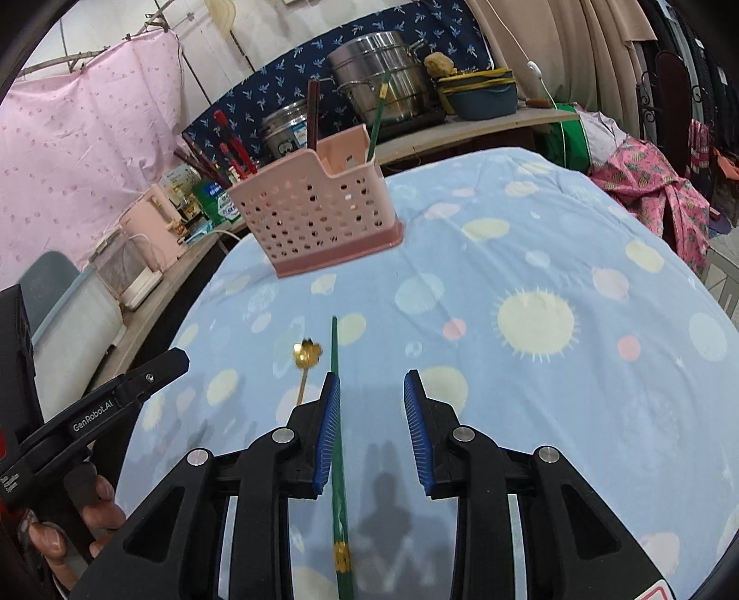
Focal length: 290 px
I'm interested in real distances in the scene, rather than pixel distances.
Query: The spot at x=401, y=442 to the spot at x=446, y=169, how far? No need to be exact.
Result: The distance is about 48 centimeters.
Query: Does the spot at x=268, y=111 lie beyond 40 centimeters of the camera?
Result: yep
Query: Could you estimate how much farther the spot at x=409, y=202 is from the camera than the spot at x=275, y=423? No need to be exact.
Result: I'd say 20 centimeters.
